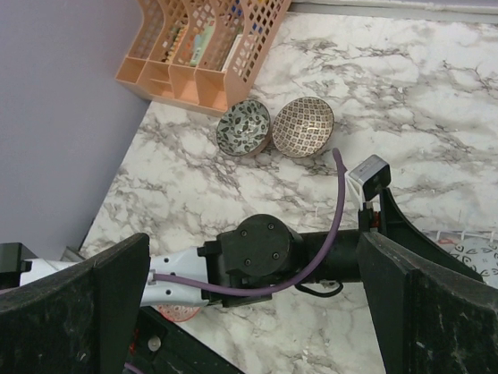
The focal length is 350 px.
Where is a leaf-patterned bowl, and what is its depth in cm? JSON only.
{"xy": [243, 129], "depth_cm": 72.2}
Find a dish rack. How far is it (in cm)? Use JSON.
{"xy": [198, 53], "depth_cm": 78.7}
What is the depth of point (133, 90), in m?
0.873
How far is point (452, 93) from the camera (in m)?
0.578
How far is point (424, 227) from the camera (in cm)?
53.9
